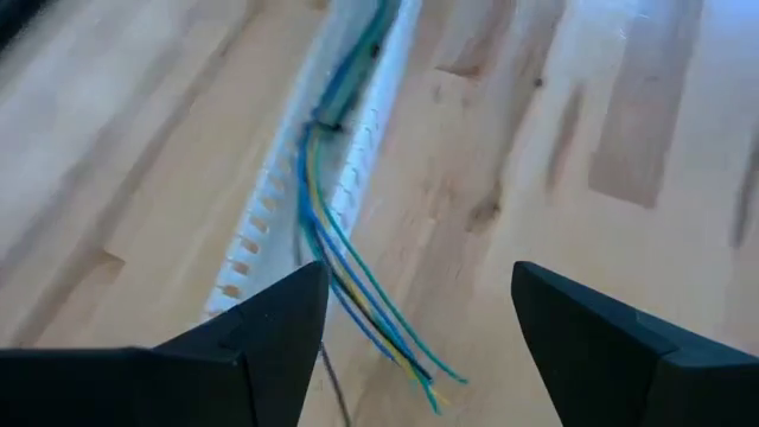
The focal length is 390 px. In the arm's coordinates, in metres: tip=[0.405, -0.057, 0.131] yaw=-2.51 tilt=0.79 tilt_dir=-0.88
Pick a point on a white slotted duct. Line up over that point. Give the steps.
White slotted duct: pixel (362, 155)
Where the gripper would land: (415, 342)
Gap right in the image ≈ -0.033 m
Gap up in the image ≈ 0.127 m
Image right, in the arm's axes = (cos(yaw), sin(yaw)) = (cos(-2.51), sin(-2.51)) = (-0.807, -0.590)
Image up, in the arm's axes = (-sin(yaw), cos(yaw)) = (0.590, -0.807)
Move = gap right * image right + gap up * image up = -0.033 * (-0.807, -0.590) + 0.127 * (0.590, -0.807) = (0.102, -0.083) m
Goal = tip + move = (0.405, -0.057) + (0.102, -0.083) = (0.507, -0.140) m
Length of the move = sqrt(0.102^2 + (-0.083)^2) = 0.132 m
Lined up to begin with (within 0.02 m)? 0.132 >= 0.02, so no
